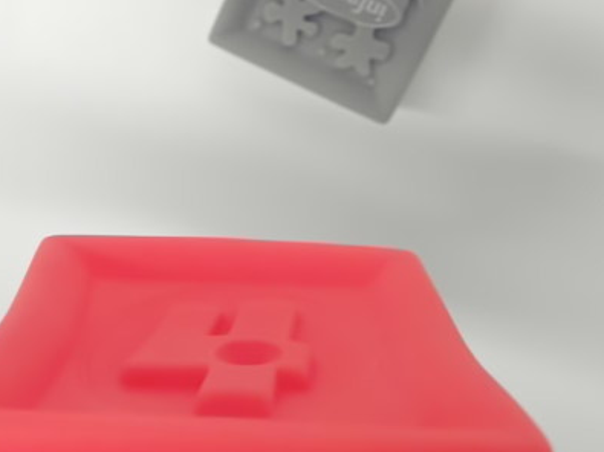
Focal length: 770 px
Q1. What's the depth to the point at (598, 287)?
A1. ~28.7 cm

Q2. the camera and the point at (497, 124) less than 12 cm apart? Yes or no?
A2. no

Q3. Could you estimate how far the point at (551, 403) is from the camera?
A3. ~29.9 cm

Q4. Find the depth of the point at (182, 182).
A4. ~26.7 cm

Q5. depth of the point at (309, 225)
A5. ~27.4 cm

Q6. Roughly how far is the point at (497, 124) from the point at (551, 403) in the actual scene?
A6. ~10.9 cm

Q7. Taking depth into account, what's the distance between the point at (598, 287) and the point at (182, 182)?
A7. ~15.3 cm

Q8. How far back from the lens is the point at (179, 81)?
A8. ~25.8 cm

